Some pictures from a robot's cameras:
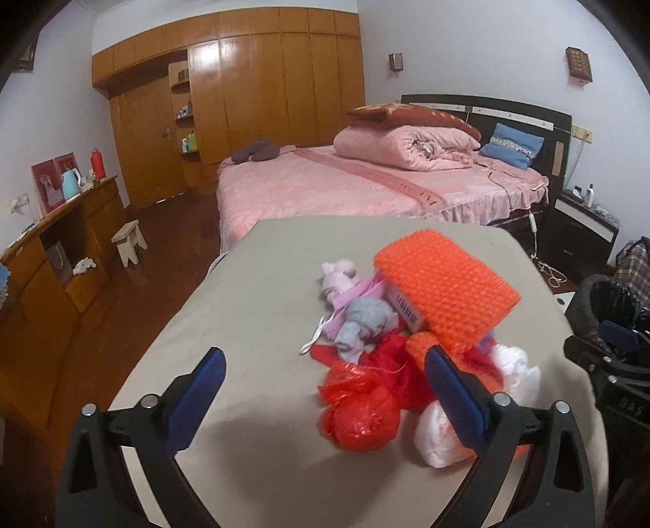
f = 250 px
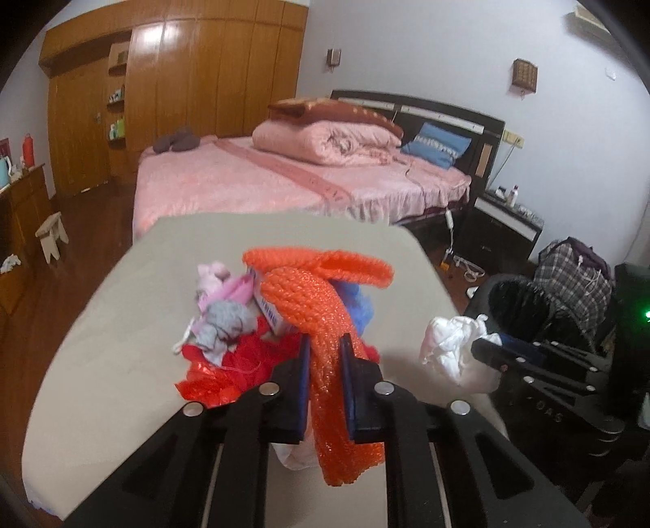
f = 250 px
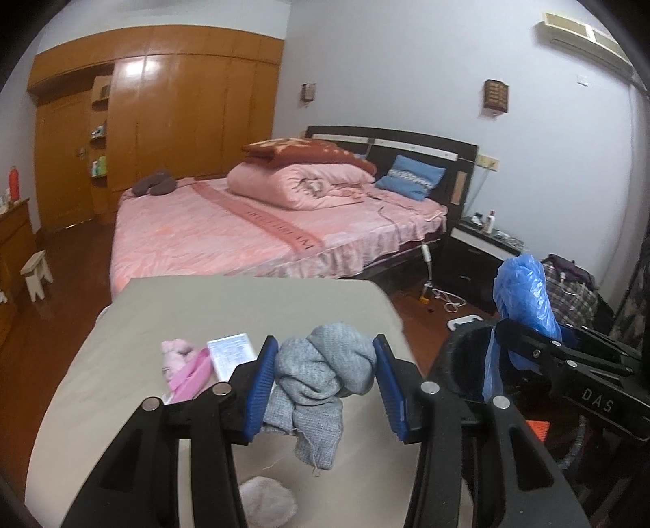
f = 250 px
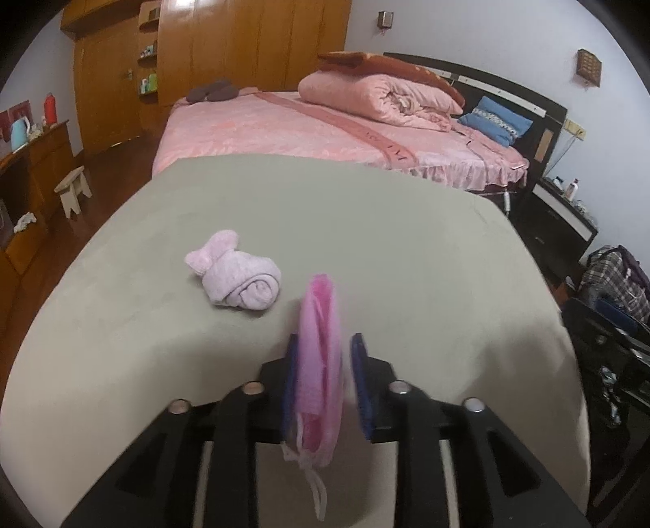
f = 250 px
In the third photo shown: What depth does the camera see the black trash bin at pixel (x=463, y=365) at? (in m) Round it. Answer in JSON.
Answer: {"result_m": 0.39}
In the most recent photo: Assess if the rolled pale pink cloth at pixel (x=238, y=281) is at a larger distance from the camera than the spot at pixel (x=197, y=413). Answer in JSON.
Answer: {"result": true}
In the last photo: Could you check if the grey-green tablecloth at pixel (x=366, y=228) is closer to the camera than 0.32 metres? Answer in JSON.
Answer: {"result": true}
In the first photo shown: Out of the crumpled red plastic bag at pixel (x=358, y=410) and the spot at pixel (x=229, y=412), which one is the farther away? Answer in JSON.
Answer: {"result": "spot at pixel (x=229, y=412)"}
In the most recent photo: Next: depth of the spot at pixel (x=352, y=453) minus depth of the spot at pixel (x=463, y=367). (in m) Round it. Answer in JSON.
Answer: {"result_m": -0.04}
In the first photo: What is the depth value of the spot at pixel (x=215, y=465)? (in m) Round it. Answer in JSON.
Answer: {"result_m": 0.14}
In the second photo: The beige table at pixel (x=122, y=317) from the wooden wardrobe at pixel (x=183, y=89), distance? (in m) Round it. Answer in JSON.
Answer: {"result_m": 3.07}
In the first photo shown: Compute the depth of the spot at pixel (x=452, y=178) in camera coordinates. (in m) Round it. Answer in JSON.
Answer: {"result_m": 0.97}
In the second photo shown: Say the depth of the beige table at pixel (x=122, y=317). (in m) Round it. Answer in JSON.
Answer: {"result_m": 0.24}
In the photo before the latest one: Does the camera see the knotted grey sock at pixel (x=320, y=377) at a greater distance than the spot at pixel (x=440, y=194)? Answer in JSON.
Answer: {"result": false}
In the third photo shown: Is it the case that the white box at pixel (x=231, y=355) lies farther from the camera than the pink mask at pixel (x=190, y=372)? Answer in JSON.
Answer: {"result": true}
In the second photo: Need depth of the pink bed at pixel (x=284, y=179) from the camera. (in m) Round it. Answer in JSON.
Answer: {"result_m": 0.88}
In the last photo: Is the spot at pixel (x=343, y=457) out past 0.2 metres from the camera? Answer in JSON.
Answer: {"result": false}
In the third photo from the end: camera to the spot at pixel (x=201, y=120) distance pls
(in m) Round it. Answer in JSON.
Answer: {"result_m": 2.29}
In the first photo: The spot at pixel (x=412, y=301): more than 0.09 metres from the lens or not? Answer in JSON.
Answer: {"result": true}
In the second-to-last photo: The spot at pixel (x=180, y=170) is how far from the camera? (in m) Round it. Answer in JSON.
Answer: {"result_m": 2.48}
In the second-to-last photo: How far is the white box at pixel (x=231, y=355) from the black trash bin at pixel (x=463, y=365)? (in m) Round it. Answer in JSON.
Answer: {"result_m": 0.40}
